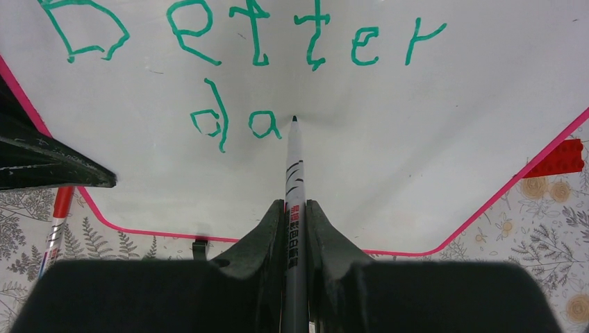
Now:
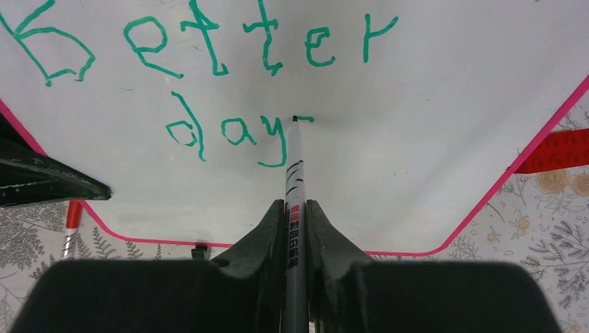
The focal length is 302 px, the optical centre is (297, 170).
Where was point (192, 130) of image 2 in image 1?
[217, 119]
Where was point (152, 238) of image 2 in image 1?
[149, 230]
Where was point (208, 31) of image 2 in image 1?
[257, 19]
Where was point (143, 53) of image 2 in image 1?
[183, 36]
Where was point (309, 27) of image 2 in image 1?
[360, 25]
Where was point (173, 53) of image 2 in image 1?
[215, 38]
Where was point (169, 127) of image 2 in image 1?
[194, 115]
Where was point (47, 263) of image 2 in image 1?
[29, 255]
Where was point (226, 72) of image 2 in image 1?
[266, 63]
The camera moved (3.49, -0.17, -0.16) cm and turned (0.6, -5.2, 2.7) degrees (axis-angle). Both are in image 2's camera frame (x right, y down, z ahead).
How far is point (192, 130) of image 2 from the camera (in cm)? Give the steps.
Match in image 1: (217, 119)
Lens distortion: small
With the camera's turn undone = (217, 119) rotated by (-0.6, 5.2, -2.7) degrees = (244, 126)
Shift in x = 244 - 192 = 52 px
Pixels from centre = 244 - 297 = -53 px
Depth = (focal length · move right - pixels from centre · move ahead) / shift = (302 · 3.49 - (-53) · (-0.16)) / 52 = (1053.98 - 8.48) / 52 = 1045.5 / 52 = 20.1 cm
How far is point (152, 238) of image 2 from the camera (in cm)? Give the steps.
Match in image 1: (149, 230)
Lens distortion: small
With the camera's turn undone = (149, 230) rotated by (-0.6, 5.2, -2.7) degrees = (184, 237)
Shift in x = 184 - 152 = 32 px
Pixels from centre = 184 - 297 = -113 px
Depth = (focal length · move right - pixels from centre · move ahead) / shift = (302 · 3.49 - (-113) · (-0.16)) / 32 = (1053.98 - 18.08) / 32 = 1035.9 / 32 = 32.4 cm
